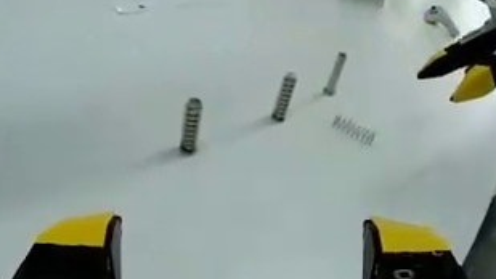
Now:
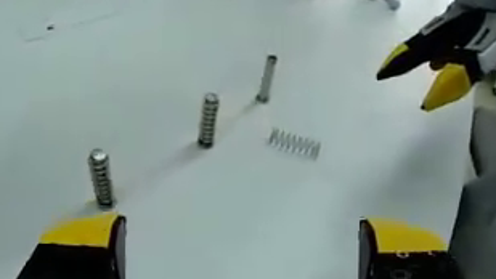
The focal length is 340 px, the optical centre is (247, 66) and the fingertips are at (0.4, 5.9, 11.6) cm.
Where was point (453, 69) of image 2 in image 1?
[480, 69]
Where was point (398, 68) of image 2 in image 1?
[437, 70]
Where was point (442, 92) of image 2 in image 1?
[469, 87]
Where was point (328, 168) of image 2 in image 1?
[380, 155]
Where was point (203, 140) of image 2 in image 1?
[276, 114]
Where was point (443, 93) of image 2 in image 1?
[470, 89]
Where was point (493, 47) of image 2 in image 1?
out of view
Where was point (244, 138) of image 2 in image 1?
[311, 120]
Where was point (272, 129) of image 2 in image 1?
[335, 116]
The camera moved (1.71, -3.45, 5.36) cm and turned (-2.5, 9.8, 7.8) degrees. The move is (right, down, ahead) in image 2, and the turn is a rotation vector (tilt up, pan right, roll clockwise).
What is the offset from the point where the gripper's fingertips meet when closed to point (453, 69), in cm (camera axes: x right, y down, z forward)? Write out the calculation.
Match in image 1: (480, 69)
Lens distortion: too large to triangulate
Depth by eye ≈ 25.2 cm
Right of the camera ≈ 17.6 cm
Down from the camera ≈ 0.3 cm
From the fingertips = (right, down, depth) − fingertips = (17.6, 0.3, 25.2) − (0.4, 5.9, 11.6) = (17.2, -5.6, 13.6) cm
Would closing now pinch that exact spot? no
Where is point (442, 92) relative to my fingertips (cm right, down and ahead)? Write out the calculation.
Match in image 1: (469, 87)
Lens distortion: too large to triangulate
Depth by eye ≈ 25.0 cm
Right of the camera ≈ 16.3 cm
Down from the camera ≈ 2.2 cm
From the fingertips = (right, down, depth) − fingertips = (16.3, 2.2, 25.0) − (0.4, 5.9, 11.6) = (15.9, -3.7, 13.4) cm
Would closing now pinch that exact spot? no
